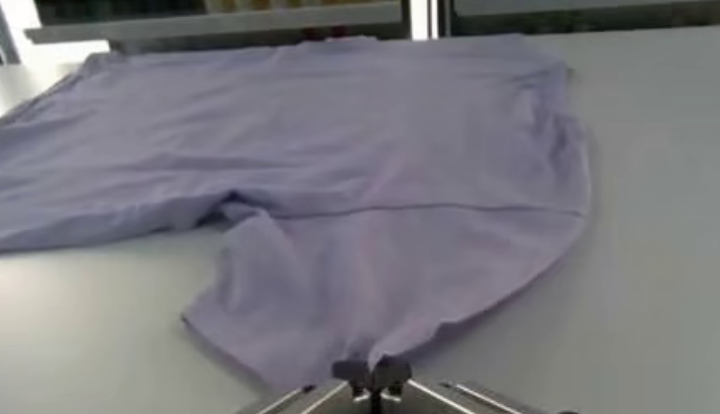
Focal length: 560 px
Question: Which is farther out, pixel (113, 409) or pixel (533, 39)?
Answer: pixel (533, 39)

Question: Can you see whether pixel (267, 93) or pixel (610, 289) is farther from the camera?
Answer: pixel (267, 93)

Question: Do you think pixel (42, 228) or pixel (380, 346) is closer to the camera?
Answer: pixel (380, 346)

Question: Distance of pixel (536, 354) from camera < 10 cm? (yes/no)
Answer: no

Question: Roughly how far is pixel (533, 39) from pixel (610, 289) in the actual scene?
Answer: about 40.7 cm

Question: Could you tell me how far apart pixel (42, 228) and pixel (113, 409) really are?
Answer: about 18.2 cm

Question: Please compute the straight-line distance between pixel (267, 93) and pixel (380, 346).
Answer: about 36.7 cm

